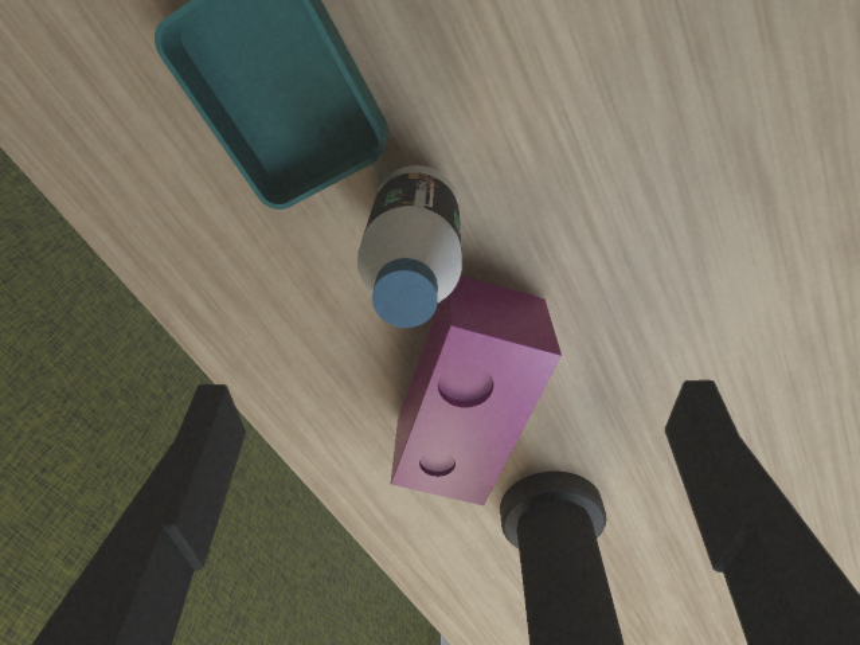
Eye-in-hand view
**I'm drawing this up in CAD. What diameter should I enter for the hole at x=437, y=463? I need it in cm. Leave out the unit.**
2.5

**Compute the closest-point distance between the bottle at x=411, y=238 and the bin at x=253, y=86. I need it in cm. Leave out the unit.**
1.6

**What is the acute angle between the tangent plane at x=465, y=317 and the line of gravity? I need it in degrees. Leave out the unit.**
0

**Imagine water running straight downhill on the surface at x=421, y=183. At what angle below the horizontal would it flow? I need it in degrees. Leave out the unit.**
90

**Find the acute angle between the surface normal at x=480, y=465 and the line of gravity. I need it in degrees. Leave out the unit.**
0

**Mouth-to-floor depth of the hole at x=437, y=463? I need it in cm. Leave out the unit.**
0.5

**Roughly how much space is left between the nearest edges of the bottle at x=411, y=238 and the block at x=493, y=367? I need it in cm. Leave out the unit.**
2.4

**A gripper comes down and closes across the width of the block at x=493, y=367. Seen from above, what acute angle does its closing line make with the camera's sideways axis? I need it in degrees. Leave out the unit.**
14

